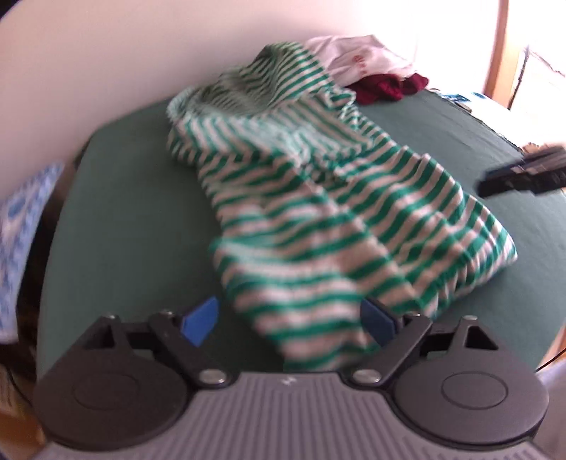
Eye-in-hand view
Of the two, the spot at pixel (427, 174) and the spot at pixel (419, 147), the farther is the spot at pixel (419, 147).
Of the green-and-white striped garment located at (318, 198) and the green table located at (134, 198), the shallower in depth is the green-and-white striped garment.
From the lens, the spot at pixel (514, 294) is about 7.1 inches away.
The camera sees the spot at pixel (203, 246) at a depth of 9.1 inches.
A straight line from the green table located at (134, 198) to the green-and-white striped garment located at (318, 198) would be 8.9 inches long.
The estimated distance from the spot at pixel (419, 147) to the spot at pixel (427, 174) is 4.8 inches.
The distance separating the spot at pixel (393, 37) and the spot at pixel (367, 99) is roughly 21.2 inches.
